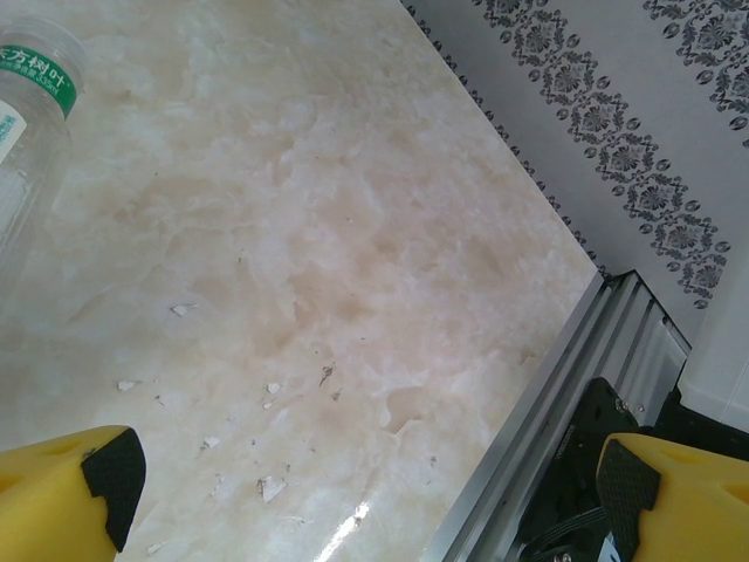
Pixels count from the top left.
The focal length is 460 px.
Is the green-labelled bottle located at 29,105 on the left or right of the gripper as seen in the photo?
left

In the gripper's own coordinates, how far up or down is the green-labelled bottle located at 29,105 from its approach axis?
up by 53 millimetres

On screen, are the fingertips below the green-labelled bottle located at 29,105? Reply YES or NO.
YES

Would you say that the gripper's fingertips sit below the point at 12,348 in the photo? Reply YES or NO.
YES

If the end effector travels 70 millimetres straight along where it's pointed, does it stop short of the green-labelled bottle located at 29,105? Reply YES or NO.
YES

